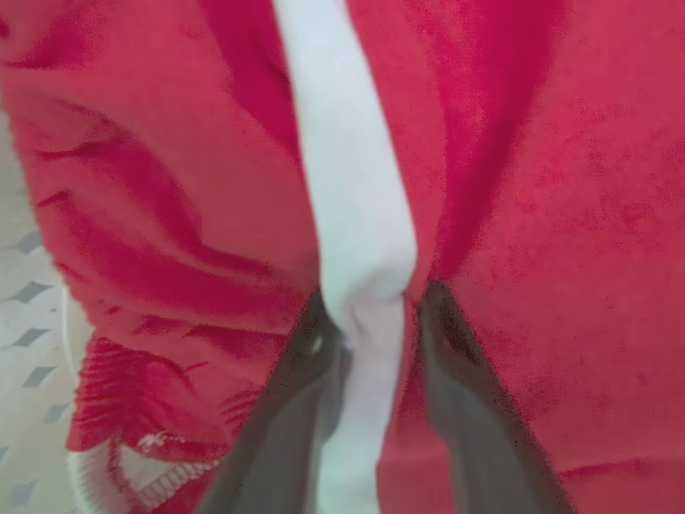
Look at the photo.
(1) Give me the range from the camera to the point at (47, 465).
Solution: roughly 14.8 cm
(2) What is the depth value of the point at (16, 207)?
Solution: roughly 11.4 cm
(3) Let me know the depth of the point at (54, 458).
Solution: roughly 14.9 cm
(4) distance camera the point at (43, 487)
Solution: roughly 14.7 cm
(5) Depth ordering question: the point at (54, 402) in front of the point at (3, 225) relative to the camera? Answer yes or no.
Solution: no
(6) I want to know how far the point at (3, 225) is from the point at (47, 465).
Solution: roughly 7.5 cm
(7) Tell me the distance between the point at (54, 402) and the point at (16, 207).
Solution: roughly 6.1 cm
